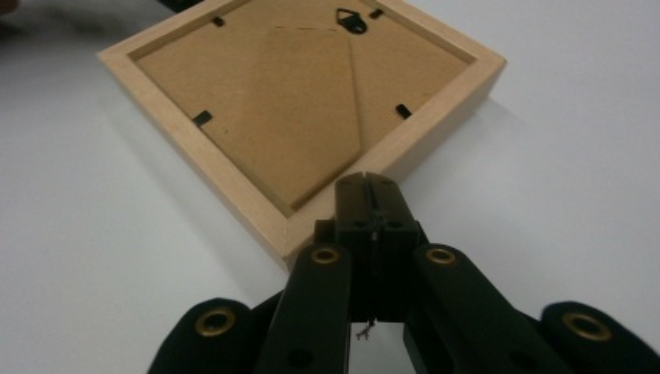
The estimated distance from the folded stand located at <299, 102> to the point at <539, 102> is 12.5 cm.
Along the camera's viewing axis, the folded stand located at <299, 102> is 11.6 cm out.
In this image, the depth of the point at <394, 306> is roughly 7.6 cm.
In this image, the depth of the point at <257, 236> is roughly 9.7 cm.
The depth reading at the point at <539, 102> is 16.6 cm.
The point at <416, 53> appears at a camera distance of 14.1 cm.
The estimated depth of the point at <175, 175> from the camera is 14.5 cm.
